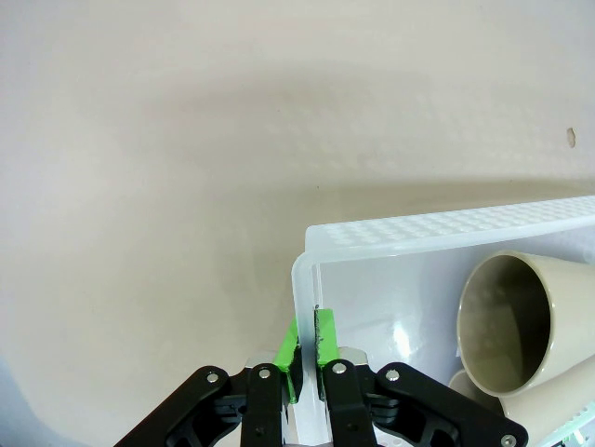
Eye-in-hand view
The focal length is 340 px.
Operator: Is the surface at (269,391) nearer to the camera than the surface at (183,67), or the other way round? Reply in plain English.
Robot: The nearer one is the surface at (269,391).
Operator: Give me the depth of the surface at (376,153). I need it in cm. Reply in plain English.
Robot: Somewhere near 20.1 centimetres.
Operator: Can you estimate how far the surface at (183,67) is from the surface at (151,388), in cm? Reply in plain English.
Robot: roughly 26.8 centimetres
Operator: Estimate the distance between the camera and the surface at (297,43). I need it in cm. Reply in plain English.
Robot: Roughly 18.3 centimetres.
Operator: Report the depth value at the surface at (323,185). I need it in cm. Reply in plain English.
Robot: Roughly 20.8 centimetres.
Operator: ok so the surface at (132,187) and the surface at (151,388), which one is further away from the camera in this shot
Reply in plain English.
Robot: The surface at (151,388).
